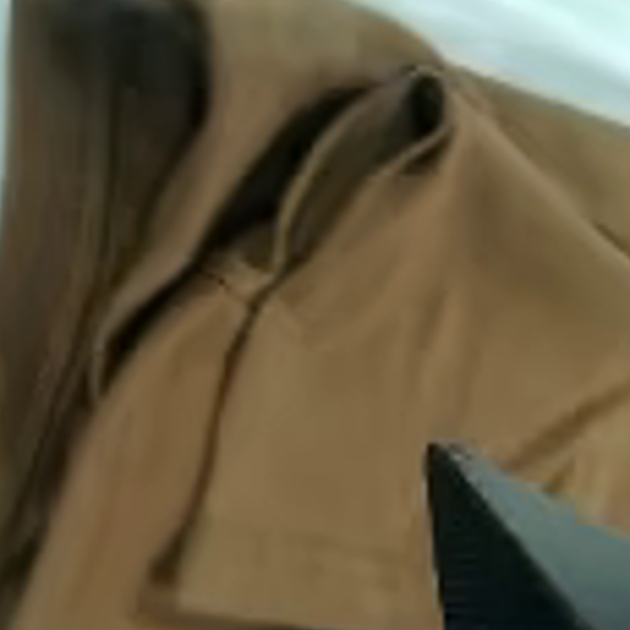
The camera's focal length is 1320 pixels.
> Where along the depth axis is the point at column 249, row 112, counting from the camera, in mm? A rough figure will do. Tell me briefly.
Around 303 mm.
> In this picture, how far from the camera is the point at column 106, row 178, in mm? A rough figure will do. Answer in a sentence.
I'd say 299 mm.
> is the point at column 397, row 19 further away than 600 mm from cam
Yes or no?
No
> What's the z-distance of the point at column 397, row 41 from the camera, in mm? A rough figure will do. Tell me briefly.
339 mm from the camera.
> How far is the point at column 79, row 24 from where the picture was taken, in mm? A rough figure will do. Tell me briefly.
About 294 mm from the camera.
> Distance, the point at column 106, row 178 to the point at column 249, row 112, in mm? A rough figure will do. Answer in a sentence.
It's about 36 mm.
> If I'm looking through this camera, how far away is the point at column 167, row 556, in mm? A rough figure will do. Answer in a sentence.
I'd estimate 316 mm.
